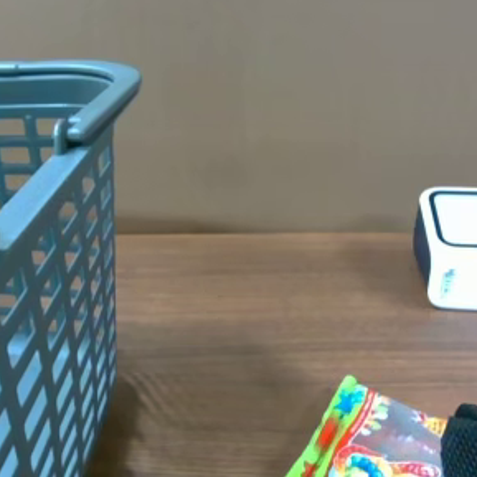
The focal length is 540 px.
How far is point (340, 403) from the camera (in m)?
0.43
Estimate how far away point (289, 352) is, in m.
0.52
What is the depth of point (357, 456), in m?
0.37
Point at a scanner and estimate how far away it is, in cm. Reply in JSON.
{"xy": [471, 250], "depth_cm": 53.4}
